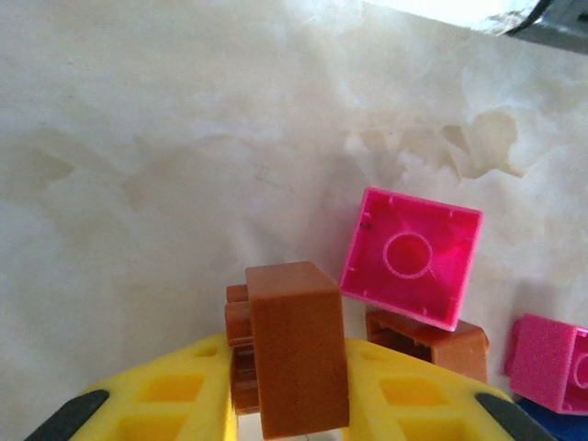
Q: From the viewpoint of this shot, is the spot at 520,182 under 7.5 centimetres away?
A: No
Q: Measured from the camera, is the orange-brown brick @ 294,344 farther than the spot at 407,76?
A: No
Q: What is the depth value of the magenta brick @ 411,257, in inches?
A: The magenta brick @ 411,257 sits about 3.9 inches away.
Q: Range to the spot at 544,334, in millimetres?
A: Somewhere near 138 millimetres.
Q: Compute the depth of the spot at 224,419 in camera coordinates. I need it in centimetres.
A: I'd say 6.6 centimetres.
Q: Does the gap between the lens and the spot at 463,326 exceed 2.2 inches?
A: Yes
